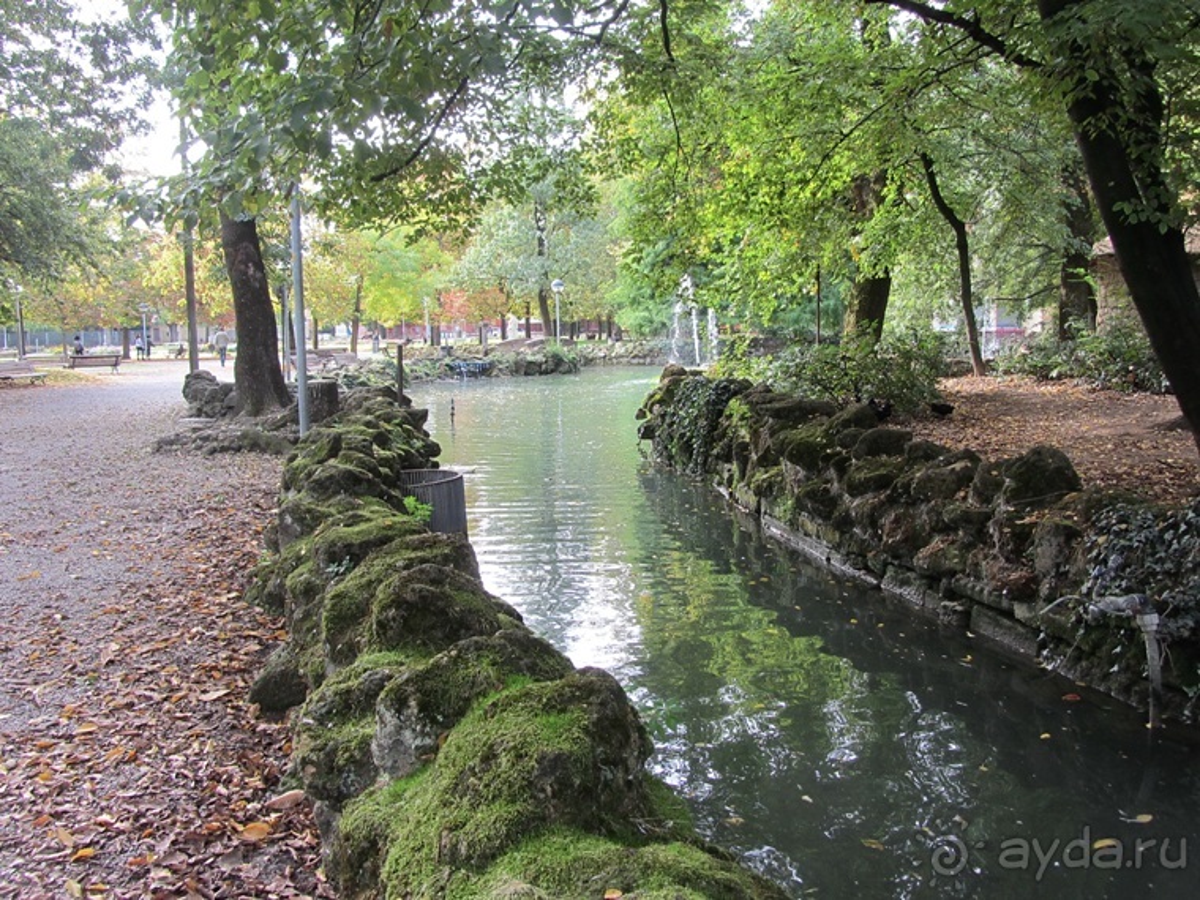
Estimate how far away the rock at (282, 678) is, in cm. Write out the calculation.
Edge pixels: (282, 644), (282, 712)
Actual span ≈ 34.6 cm
Apparent span = 712 - 644 = 68 px
Focal length ≈ 970 px
Distance from the camera = focal length * actual span / apparent span = 970 * 34.6 / 68 = 493.6 cm
